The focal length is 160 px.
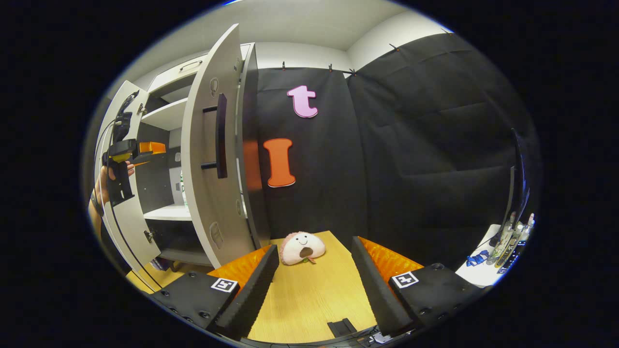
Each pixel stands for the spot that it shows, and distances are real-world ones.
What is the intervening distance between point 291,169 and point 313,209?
0.294m

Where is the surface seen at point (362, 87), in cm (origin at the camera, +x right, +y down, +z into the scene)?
(36.3, -71.4, 86.4)

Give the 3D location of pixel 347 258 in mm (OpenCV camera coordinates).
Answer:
(184, 455, 658)

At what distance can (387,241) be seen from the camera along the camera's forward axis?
81.8 centimetres

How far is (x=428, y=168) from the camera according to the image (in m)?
0.588

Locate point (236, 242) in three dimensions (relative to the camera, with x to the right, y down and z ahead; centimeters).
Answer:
(-17.3, 17.2, 30.3)

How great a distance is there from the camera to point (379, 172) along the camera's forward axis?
0.867 metres

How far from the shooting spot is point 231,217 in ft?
1.017

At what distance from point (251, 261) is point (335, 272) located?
0.626 m

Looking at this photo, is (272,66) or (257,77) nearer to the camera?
(257,77)

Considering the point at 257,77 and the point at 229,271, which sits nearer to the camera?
the point at 229,271

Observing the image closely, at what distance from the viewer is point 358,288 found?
0.437 m

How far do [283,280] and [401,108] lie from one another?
1116mm

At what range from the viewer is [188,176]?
0.535ft

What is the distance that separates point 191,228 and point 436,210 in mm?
1276

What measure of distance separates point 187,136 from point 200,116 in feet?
0.160

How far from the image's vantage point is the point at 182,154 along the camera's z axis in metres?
0.159

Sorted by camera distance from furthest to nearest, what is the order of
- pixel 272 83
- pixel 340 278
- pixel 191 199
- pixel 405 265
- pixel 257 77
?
pixel 272 83 > pixel 257 77 > pixel 340 278 > pixel 191 199 > pixel 405 265

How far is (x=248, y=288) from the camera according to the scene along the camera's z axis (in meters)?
0.066

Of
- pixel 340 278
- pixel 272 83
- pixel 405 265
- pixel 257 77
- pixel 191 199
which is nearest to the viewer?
pixel 405 265

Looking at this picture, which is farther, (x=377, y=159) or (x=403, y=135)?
(x=377, y=159)

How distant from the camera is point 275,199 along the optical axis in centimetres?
84.0

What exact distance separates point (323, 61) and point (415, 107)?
90.8 centimetres
